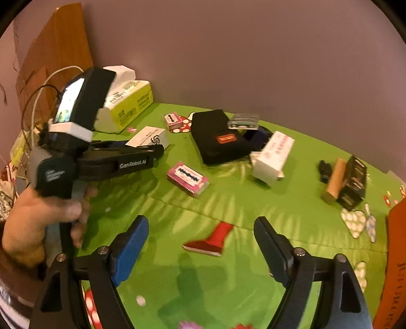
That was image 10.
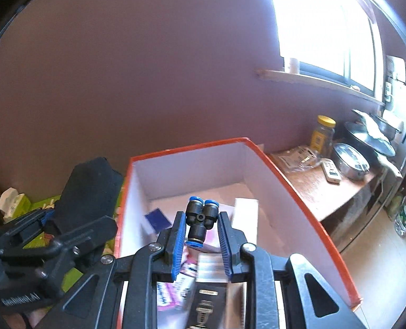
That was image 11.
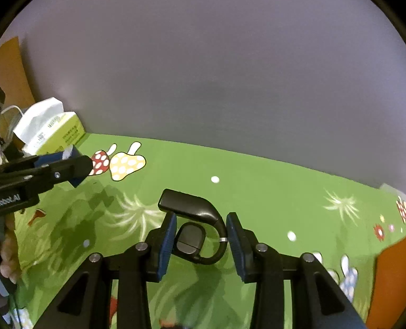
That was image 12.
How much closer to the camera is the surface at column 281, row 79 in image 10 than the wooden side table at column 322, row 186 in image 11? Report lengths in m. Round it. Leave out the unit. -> 0.18
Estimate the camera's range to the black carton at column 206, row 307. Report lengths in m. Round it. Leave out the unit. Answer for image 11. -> 0.13
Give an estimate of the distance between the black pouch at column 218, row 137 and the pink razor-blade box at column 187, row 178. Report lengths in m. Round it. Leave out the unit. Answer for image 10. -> 0.06
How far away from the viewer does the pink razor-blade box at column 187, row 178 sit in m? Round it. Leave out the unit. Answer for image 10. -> 0.19
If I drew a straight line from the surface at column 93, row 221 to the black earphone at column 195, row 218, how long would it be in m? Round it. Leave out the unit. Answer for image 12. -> 0.12
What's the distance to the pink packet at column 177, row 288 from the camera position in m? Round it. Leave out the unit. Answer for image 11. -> 0.16
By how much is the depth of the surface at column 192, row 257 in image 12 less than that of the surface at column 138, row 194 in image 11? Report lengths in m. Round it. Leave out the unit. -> 0.16
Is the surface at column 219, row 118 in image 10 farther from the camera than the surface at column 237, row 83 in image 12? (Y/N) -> Y.
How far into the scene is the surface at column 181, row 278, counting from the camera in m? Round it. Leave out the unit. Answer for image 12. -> 0.11
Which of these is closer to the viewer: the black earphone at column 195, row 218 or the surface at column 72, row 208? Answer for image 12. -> black earphone at column 195, row 218
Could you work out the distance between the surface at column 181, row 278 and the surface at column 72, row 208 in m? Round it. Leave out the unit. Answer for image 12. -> 0.15
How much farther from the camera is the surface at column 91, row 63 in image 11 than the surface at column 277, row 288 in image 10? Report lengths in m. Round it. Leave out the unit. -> 0.15
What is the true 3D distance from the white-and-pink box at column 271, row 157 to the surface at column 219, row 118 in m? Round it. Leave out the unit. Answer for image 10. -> 0.10
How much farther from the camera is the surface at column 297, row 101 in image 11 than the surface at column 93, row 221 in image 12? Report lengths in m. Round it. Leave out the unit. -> 0.33
